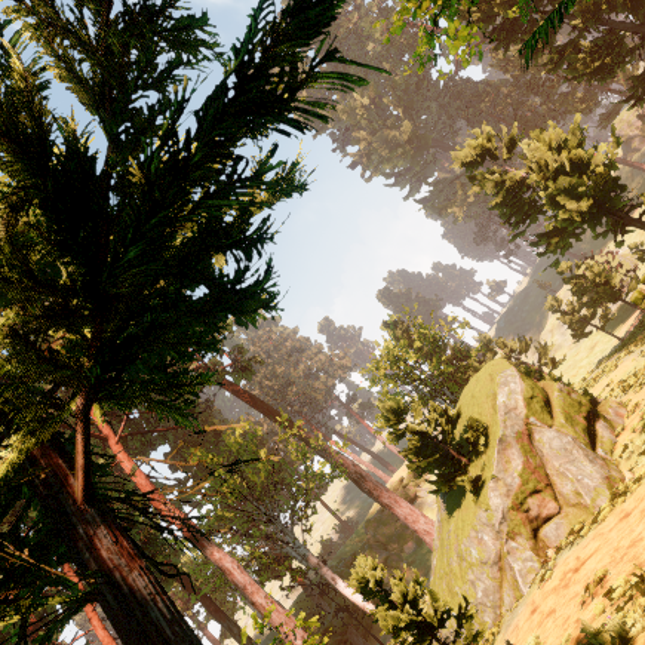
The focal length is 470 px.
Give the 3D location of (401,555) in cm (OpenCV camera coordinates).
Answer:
(745, 2251, 4612)

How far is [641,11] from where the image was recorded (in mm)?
28868

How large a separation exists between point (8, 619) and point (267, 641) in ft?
159

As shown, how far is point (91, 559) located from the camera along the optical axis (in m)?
2.92

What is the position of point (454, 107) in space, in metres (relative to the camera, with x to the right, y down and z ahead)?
(17.81, -29.35, 65.83)

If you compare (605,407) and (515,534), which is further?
(605,407)

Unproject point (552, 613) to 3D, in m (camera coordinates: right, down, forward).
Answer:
(4.60, 5.86, 9.75)

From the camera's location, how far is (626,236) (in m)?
57.5

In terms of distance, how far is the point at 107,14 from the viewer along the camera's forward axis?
222cm

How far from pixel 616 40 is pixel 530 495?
29.3m

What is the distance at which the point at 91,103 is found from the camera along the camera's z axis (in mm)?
2234

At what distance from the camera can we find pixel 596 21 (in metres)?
29.9

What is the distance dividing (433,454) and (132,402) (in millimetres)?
15361

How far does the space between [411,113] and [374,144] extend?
6.78 meters

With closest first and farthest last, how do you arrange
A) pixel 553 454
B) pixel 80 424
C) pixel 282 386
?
pixel 80 424 → pixel 553 454 → pixel 282 386

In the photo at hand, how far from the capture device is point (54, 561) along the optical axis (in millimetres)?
4420

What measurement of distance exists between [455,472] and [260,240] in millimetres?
16354

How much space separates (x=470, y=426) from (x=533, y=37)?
49.6 ft

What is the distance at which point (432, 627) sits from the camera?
32.8 ft

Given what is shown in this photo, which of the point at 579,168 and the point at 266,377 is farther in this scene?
the point at 266,377

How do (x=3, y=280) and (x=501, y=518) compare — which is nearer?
(x=3, y=280)

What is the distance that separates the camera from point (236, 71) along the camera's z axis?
234 centimetres

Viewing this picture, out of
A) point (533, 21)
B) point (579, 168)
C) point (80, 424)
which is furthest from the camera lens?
point (533, 21)
